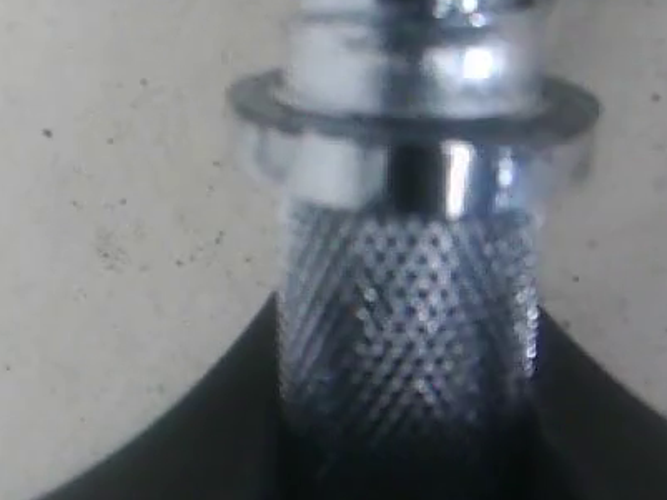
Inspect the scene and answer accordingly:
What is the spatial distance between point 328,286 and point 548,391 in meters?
0.026

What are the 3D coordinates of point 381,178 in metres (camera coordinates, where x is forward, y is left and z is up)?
(0.079, -0.005, 0.007)

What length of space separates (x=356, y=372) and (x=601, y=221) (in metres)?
0.049

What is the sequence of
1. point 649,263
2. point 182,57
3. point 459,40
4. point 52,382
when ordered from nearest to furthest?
point 459,40 < point 649,263 < point 182,57 < point 52,382

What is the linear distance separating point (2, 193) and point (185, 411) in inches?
4.22

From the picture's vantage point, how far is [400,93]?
79 mm

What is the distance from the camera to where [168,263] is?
0.159 m

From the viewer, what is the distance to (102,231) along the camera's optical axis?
16.5 cm

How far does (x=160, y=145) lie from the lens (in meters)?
0.151

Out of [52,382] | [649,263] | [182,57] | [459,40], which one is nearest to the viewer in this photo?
[459,40]

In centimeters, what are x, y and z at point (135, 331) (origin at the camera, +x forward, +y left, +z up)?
(16.9, 3.9, -1.6)

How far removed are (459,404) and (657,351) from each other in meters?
0.047

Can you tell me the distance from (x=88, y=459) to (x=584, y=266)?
4.82 inches

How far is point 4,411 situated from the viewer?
0.199 meters

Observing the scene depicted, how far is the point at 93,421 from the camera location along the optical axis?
0.184 metres

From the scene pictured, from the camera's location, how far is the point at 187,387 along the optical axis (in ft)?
0.548

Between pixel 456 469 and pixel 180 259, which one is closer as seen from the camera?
pixel 456 469

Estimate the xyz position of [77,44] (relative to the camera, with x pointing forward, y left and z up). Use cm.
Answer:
(15.3, 4.7, 3.8)

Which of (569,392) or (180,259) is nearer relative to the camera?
(569,392)

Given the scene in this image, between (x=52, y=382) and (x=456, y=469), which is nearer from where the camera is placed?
(x=456, y=469)

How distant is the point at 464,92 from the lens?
79 millimetres

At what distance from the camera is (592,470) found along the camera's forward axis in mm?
71
